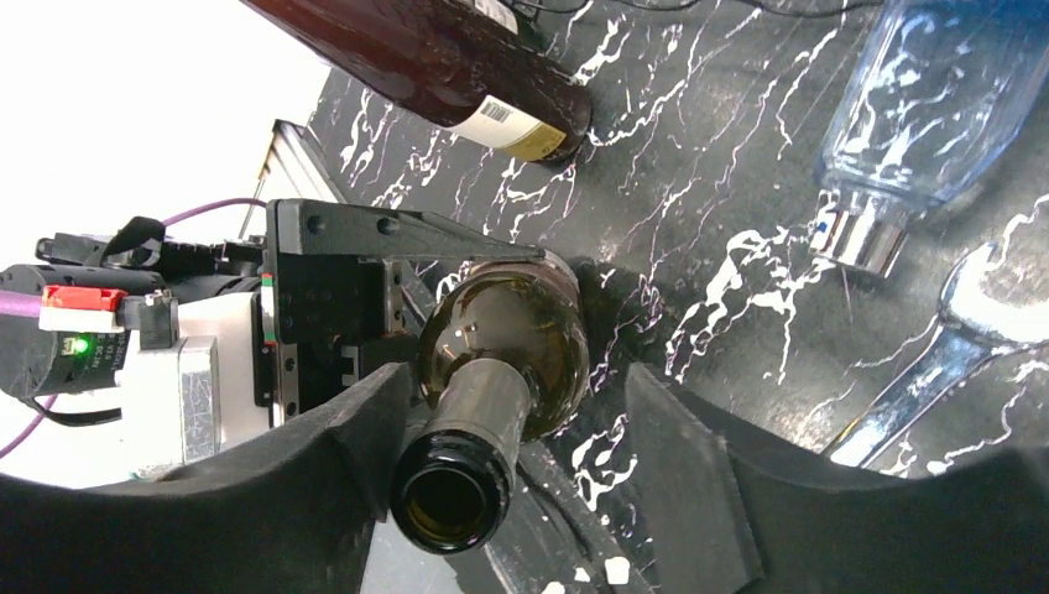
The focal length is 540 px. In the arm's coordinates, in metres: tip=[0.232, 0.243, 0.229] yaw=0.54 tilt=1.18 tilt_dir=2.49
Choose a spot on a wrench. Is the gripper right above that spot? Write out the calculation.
Wrench: pixel (989, 328)
Where the gripper would land: (763, 378)
Offset right in the picture ~ 0.103 m
Offset up in the picture ~ 0.021 m
Picture right, in the arm's axes = (cos(yaw), sin(yaw)) = (cos(0.54), sin(0.54)) = (0.858, 0.514)
Picture up, in the arm's axes = (-sin(yaw), cos(yaw)) = (-0.514, 0.858)
Move = offset right * picture right + offset up * picture up = 0.103 * (0.858, 0.514) + 0.021 * (-0.514, 0.858) = (0.078, 0.071) m
New position = tip + move = (0.232, 0.243) + (0.078, 0.071) = (0.310, 0.314) m
Length of the move = sqrt(0.078**2 + 0.071**2) = 0.105 m
Lined up (within 0.02 m)? 0.105 >= 0.02, so no
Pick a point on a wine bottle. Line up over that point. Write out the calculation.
Wine bottle: pixel (460, 463)
Where the gripper would land: (763, 378)
Offset right in the picture ~ 0.001 m
Offset up in the picture ~ -0.022 m
Picture right, in the arm's axes = (cos(yaw), sin(yaw)) = (cos(0.54), sin(0.54)) = (0.858, 0.514)
Picture up, in the arm's axes = (-sin(yaw), cos(yaw)) = (-0.514, 0.858)
Move = offset right * picture right + offset up * picture up = 0.001 * (0.858, 0.514) + (-0.022) * (-0.514, 0.858) = (0.012, -0.018) m
New position = tip + move = (0.232, 0.243) + (0.012, -0.018) = (0.244, 0.225) m
Length of the move = sqrt(0.012**2 + (-0.018)**2) = 0.022 m
Lined up before the move (within 0.02 m)? 0.022 >= 0.02, so no
